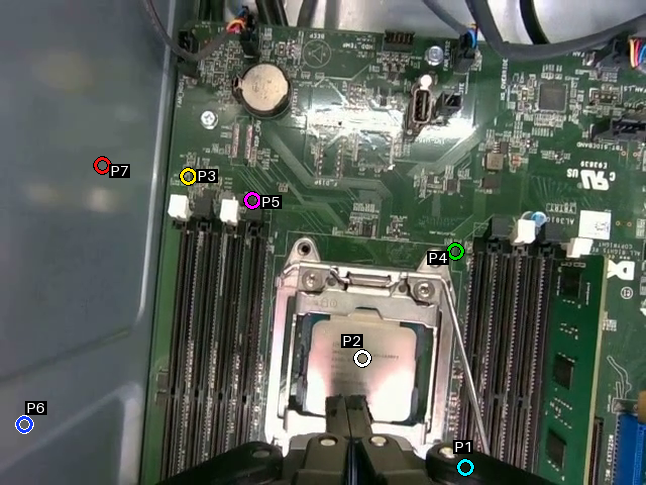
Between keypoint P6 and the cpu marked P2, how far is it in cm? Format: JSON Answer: {"result_cm": 11.2}
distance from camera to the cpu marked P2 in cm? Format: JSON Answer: {"result_cm": 16.3}
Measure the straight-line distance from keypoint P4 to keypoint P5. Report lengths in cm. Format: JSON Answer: {"result_cm": 8.9}
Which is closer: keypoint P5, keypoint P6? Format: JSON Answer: {"result": "keypoint P6"}
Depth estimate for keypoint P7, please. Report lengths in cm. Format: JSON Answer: {"result_cm": 13.1}
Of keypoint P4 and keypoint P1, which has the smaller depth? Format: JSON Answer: {"result": "keypoint P1"}
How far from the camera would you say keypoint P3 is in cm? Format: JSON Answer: {"result_cm": 17.4}
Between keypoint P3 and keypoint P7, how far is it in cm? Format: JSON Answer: {"result_cm": 4.5}
